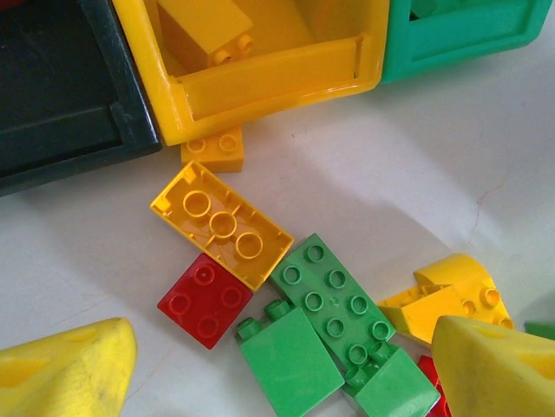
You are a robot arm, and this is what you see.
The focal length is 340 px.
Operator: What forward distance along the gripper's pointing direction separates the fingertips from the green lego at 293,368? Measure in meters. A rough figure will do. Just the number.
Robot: 0.03
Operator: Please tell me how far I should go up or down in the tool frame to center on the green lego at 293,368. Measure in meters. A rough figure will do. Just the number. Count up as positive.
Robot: -0.05
